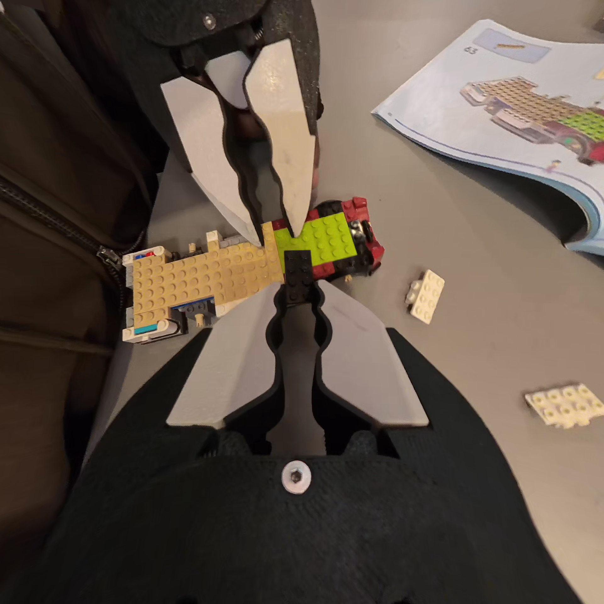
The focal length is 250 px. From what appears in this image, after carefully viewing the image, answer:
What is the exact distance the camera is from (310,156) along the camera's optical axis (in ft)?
0.455

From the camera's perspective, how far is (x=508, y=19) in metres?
0.213

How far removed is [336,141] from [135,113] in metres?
0.181

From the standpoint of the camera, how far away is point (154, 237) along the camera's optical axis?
0.212m

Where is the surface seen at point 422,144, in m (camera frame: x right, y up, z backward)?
(0.092, 0.120, -0.193)

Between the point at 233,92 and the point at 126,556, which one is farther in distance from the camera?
the point at 233,92

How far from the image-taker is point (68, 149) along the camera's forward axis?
0.502 ft

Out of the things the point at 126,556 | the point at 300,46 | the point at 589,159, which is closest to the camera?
the point at 126,556

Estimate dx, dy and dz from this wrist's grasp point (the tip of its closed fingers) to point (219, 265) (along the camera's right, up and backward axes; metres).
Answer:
(-0.055, 0.016, -0.028)

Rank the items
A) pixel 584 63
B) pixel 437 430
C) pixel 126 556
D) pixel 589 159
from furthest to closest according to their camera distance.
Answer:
pixel 584 63
pixel 589 159
pixel 437 430
pixel 126 556

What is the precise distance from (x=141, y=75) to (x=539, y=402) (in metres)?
0.270

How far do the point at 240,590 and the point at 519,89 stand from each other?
299 millimetres

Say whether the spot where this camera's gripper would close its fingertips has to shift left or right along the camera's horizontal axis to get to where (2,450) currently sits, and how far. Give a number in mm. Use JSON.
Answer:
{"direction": "left", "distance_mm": 149}

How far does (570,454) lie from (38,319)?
11.64 inches

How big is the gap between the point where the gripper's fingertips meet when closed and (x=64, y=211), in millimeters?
143

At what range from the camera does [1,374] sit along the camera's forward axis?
0.396 ft

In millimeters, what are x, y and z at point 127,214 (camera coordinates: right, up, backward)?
(-136, 69, -198)

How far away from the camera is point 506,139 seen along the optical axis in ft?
0.553

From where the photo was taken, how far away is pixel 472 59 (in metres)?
0.206

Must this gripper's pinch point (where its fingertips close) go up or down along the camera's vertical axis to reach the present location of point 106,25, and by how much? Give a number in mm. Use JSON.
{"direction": "up", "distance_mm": 187}

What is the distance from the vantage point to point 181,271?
0.173m

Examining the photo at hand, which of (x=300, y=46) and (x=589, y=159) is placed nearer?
(x=300, y=46)

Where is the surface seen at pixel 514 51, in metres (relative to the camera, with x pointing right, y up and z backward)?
(0.167, 0.197, -0.200)

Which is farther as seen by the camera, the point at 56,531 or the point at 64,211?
the point at 64,211

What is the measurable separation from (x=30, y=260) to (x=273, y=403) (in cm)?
15.4

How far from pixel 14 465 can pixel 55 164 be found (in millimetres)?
165

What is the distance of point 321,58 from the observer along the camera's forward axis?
0.233 m
